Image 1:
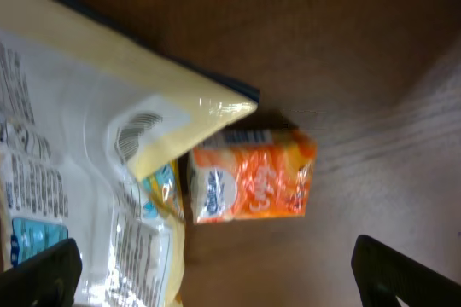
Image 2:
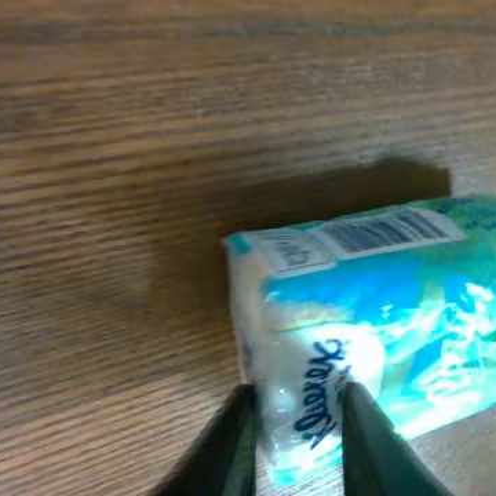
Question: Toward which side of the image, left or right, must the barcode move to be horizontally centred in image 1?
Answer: Right

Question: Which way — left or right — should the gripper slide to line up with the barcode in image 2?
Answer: Right

